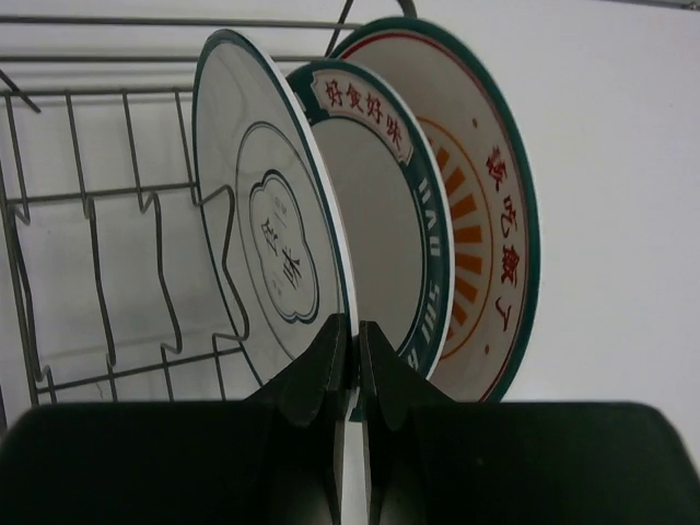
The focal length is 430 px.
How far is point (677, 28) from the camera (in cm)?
45.4
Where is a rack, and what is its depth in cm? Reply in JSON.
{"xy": [15, 208], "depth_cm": 25.7}
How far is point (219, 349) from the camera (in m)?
0.294
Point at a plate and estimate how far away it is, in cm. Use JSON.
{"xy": [448, 88], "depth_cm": 16.4}
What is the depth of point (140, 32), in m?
0.287
